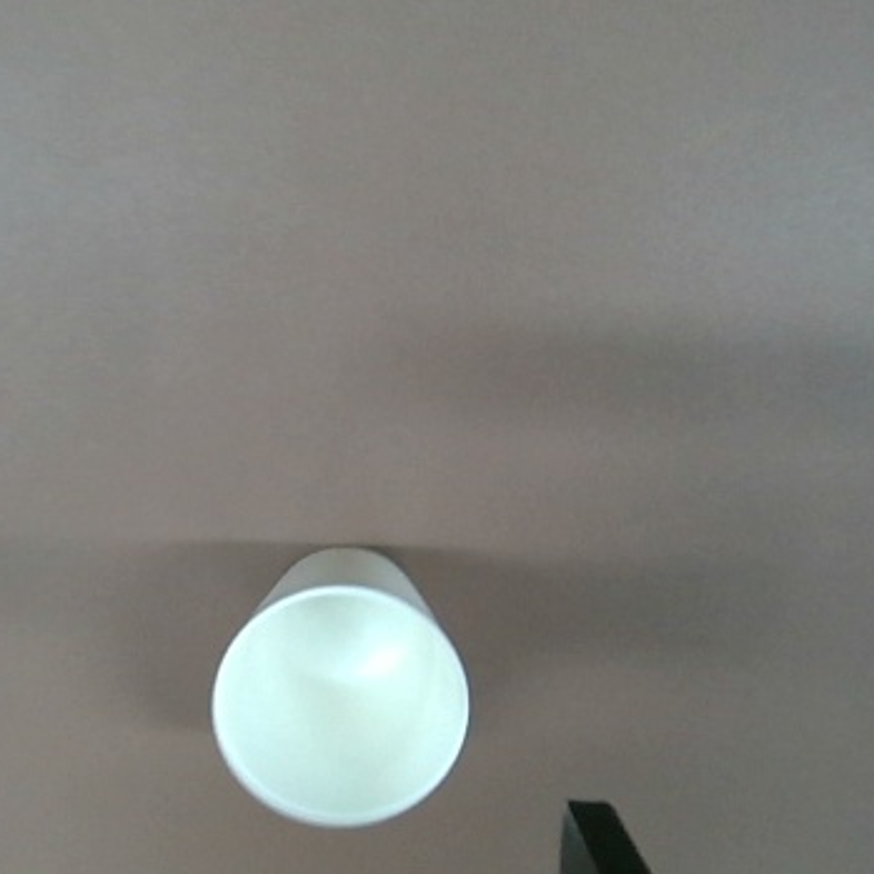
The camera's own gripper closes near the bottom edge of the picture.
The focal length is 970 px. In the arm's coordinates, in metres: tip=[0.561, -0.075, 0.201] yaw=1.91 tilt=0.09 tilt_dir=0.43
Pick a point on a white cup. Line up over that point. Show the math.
White cup: at (341, 682)
Spot straight below the gripper: (302, 575)
Gap right in the picture ~ 0.013 m
Gap up in the picture ~ -0.052 m
Picture right, in the arm's axes = (cos(yaw), sin(yaw)) = (cos(1.91), sin(1.91)) = (-0.333, 0.943)
Picture up, in the arm's axes = (-sin(yaw), cos(yaw)) = (-0.943, -0.333)
Move = gap right * picture right + gap up * picture up = 0.013 * (-0.333, 0.943) + (-0.052) * (-0.943, -0.333) = (0.045, 0.030) m
Goal = tip + move = (0.561, -0.075) + (0.045, 0.030) = (0.606, -0.045) m
Distance to move = sqrt(0.045**2 + 0.030**2) = 0.054 m
Lined up before moving (within 0.02 m)? 0.054 >= 0.02, so no
